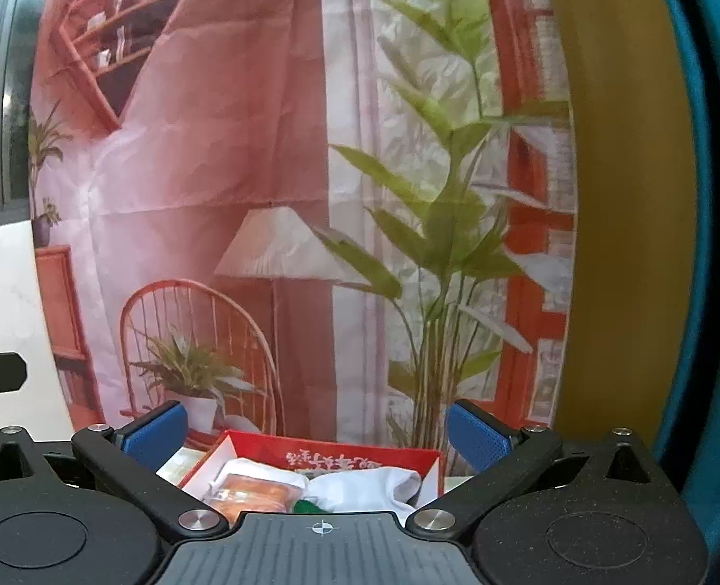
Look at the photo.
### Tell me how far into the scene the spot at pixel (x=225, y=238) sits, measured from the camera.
Roughly 687 millimetres.

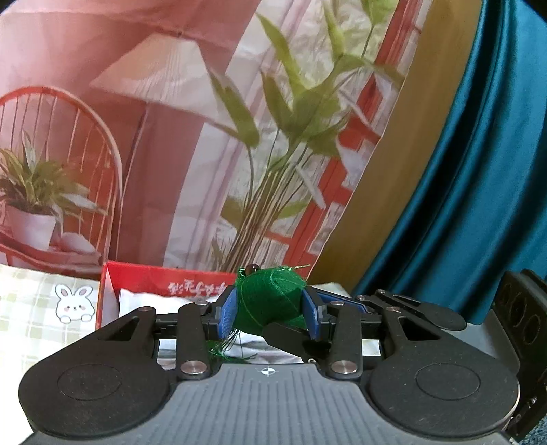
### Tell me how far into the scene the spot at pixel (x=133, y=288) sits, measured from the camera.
Roughly 291 millimetres.

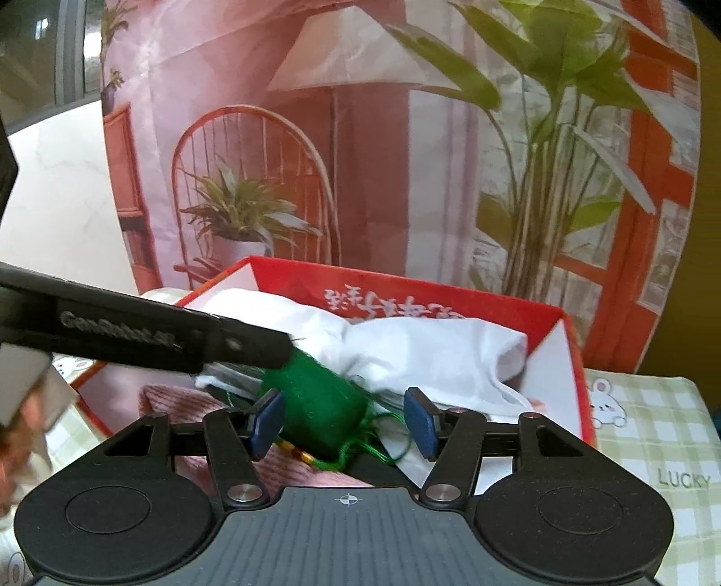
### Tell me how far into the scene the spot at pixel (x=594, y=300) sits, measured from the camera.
Roughly 354 millimetres.

